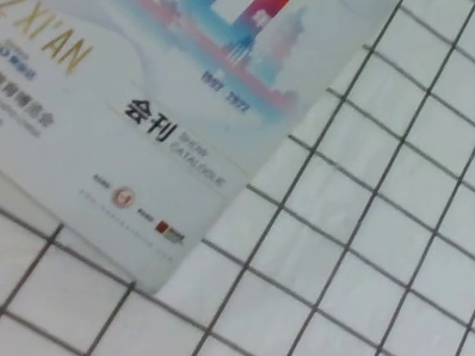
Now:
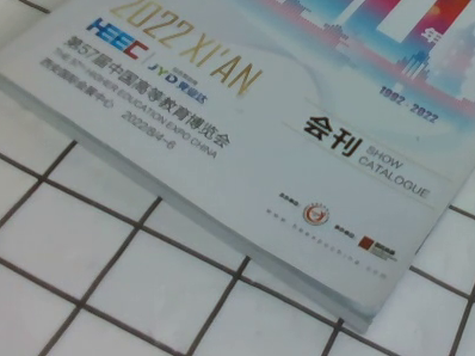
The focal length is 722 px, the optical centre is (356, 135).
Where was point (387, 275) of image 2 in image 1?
[173, 258]
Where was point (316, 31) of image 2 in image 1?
[151, 6]
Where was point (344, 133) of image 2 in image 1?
[161, 118]
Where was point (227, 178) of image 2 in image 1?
[48, 158]
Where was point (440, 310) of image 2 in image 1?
[219, 274]
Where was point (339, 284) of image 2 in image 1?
[134, 261]
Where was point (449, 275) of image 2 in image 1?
[232, 245]
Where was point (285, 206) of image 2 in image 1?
[97, 187]
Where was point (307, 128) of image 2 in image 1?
[128, 111]
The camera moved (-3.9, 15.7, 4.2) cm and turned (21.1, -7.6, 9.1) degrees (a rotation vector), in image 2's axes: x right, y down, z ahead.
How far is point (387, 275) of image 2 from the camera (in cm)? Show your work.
Same point in image 1: (173, 258)
Lens distortion: small
Corrected for the turn = (173, 258) rotated by (-21.1, 7.6, -9.1) degrees = (300, 582)
Disparity in y = 582 − 275 = 307 px
Pixels from centre = 582 − 135 = 447 px
Depth = (focal length × move down − pixels from centre × move ahead) ÷ disparity = (722 × 15.7 − 447 × 4.2) ÷ 307 = (11335.4 − 1877.4) ÷ 307 = 9458 ÷ 307 = 30.8 cm
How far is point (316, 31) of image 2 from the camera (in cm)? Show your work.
Same point in image 1: (151, 6)
Lens distortion: small
Corrected for the turn = (151, 6) rotated by (-21.1, 7.6, -9.1) degrees = (254, 300)
Disparity in y = 300 − 31 = 269 px
Pixels from centre = 300 − 135 = 165 px
Depth = (focal length × move down − pixels from centre × move ahead) ÷ disparity = (722 × 15.7 − 165 × 4.2) ÷ 269 = (11335.4 − 693) ÷ 269 = 10642.4 ÷ 269 = 39.6 cm
